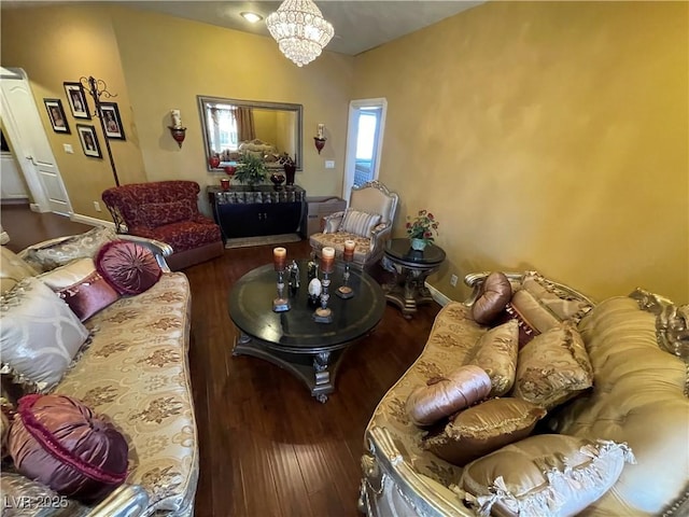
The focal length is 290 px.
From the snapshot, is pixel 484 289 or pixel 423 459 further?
pixel 484 289

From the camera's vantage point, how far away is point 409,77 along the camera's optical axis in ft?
10.6

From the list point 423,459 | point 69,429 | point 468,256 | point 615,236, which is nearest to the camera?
point 69,429

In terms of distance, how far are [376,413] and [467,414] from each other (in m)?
0.48

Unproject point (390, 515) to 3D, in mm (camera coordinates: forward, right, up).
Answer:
(1046, 166, -929)

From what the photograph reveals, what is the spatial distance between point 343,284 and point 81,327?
1.58m

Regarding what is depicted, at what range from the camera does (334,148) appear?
4.66m

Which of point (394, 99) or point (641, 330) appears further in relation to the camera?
point (394, 99)

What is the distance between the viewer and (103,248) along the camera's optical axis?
1.93 metres

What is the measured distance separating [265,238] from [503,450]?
399 cm

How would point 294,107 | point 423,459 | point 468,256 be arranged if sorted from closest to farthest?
point 423,459, point 468,256, point 294,107

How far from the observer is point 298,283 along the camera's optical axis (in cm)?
219

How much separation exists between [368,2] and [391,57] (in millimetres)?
1043

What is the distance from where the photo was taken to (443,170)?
293 centimetres

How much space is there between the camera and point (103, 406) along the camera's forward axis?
4.09 feet

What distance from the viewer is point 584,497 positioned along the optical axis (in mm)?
771

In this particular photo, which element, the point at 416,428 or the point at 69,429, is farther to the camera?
the point at 416,428

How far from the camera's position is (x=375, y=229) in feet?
10.5

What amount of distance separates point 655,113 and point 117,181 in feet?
17.0

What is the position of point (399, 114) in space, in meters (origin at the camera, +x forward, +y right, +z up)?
(3.45, 0.66, 1.71)

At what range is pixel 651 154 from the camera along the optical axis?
1521 mm

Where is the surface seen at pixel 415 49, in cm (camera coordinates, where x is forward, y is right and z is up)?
(311, 76, 226)

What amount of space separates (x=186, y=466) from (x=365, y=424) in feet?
3.38
